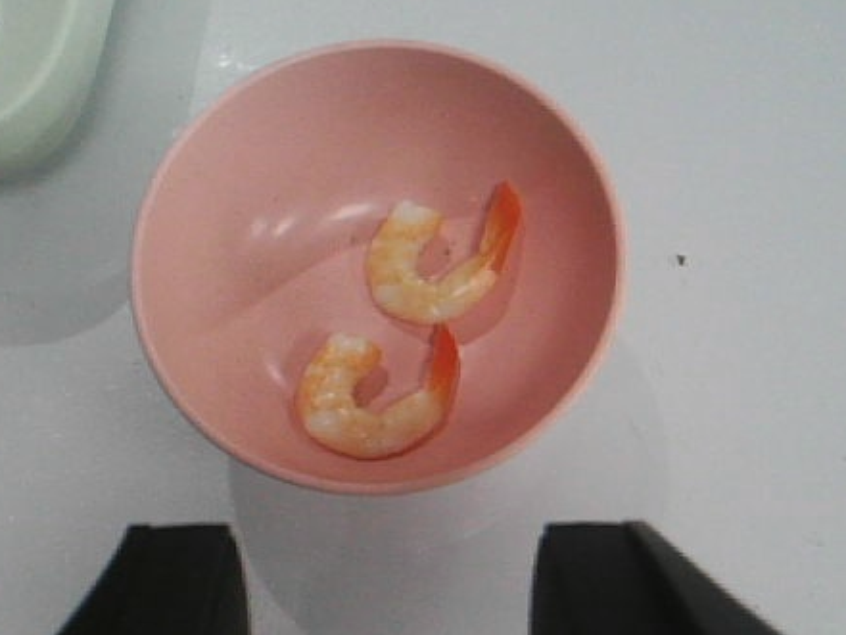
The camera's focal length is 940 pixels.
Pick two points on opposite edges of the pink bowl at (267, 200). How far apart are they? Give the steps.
True span ≈ 13.2 cm
Opposite edges: (133, 267), (620, 267)
Span in pixels = 620 − 133 = 487 px
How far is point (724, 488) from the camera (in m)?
0.29
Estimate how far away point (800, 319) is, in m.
0.31
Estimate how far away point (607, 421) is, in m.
0.30
